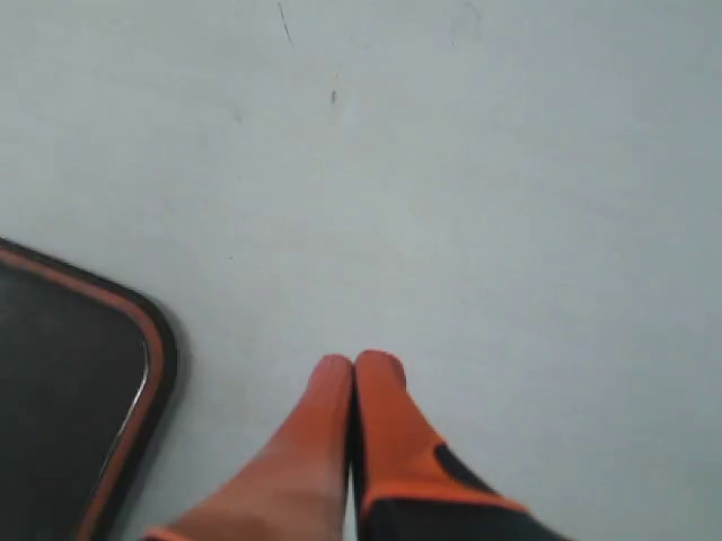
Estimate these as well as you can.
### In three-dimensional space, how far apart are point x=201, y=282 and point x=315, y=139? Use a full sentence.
Taking depth into account, point x=201, y=282 and point x=315, y=139 are 105 mm apart.

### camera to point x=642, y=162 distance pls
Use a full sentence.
In camera coordinates, point x=642, y=162 has a depth of 364 mm.

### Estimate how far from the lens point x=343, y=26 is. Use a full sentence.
In this image, the depth of point x=343, y=26 is roughly 347 mm.

